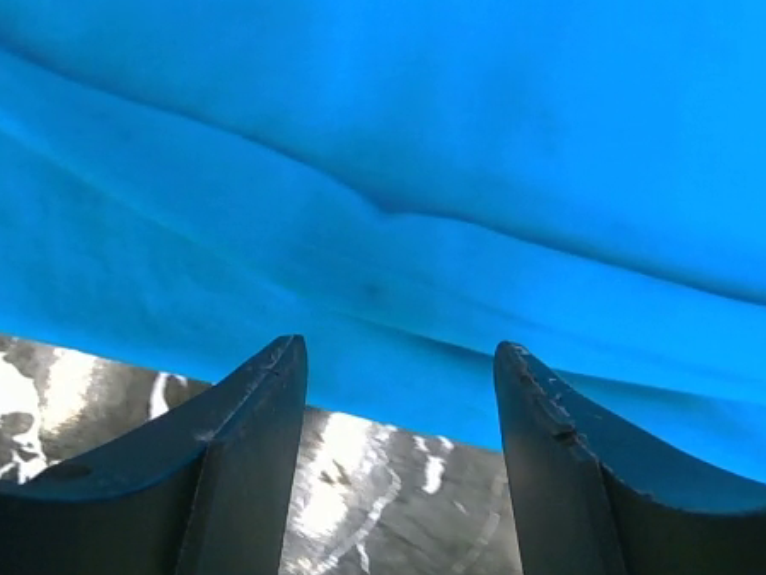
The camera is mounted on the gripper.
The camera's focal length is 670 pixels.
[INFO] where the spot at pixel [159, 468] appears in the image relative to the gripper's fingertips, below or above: Below.
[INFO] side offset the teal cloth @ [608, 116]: Right 6 centimeters.
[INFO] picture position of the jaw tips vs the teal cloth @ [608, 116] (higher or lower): Lower.
